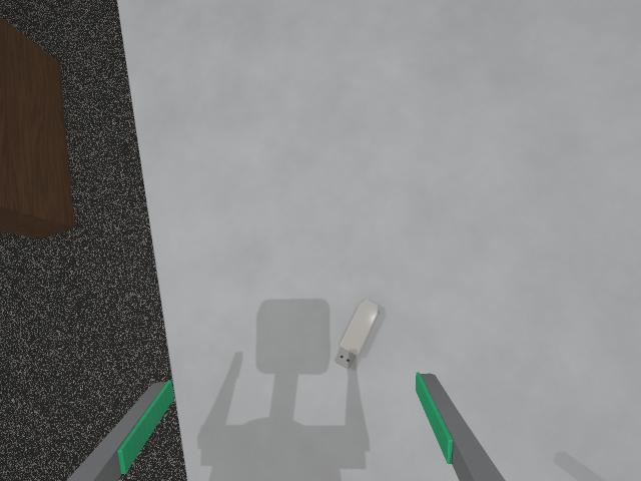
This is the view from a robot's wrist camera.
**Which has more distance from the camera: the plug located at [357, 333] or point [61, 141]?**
Point [61, 141] is the more distant one.

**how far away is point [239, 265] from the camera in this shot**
About 30.0 cm.

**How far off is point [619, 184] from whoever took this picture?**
Somewhere near 26.0 cm.

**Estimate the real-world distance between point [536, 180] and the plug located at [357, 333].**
approx 18.2 cm

